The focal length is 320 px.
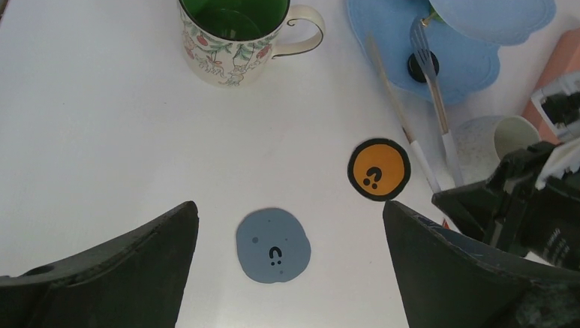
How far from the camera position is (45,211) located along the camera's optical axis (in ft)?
1.043

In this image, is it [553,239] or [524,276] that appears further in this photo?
[553,239]

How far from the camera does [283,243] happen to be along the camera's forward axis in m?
0.371

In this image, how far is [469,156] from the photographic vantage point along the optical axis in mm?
391

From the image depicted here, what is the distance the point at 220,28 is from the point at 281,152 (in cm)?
16.5

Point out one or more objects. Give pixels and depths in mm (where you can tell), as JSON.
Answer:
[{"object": "green mug", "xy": [232, 34]}, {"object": "blue-grey coaster", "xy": [273, 246], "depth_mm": 367}]

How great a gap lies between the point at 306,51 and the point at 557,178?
272 mm

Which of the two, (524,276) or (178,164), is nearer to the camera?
(524,276)

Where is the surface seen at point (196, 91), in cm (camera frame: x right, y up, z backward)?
(-10.8, 8.4, -37.5)

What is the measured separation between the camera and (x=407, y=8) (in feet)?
1.531

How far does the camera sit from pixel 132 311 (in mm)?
88

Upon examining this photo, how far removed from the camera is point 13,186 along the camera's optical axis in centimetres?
31.5

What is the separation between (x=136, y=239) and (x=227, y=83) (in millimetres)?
298

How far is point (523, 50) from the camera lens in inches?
20.47

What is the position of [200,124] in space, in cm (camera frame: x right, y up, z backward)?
(-10.2, 4.5, -37.0)

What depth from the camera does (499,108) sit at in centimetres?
48.8

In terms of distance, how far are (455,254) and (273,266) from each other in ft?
0.989

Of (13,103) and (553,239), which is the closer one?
(553,239)
